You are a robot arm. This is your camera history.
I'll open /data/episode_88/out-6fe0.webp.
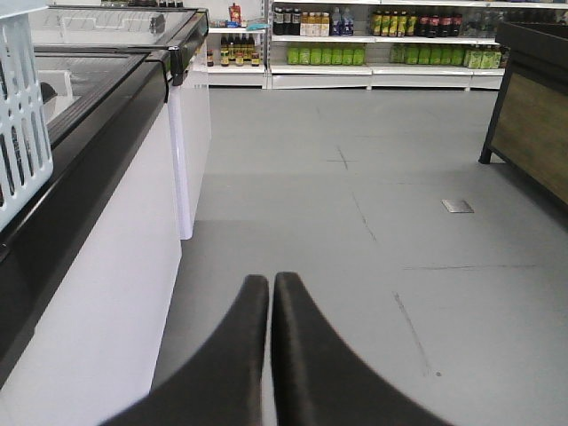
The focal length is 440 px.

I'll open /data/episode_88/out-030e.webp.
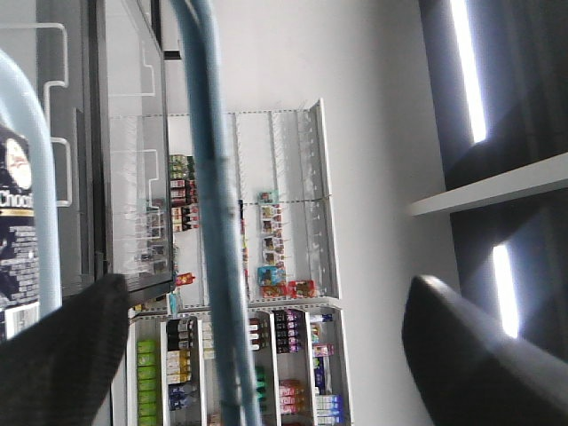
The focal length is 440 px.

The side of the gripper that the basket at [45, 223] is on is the left.
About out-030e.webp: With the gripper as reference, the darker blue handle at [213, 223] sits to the left.
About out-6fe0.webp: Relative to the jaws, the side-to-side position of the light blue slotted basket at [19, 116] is 18.3 centimetres left.
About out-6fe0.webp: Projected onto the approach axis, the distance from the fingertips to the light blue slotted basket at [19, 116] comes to 22.6 centimetres.
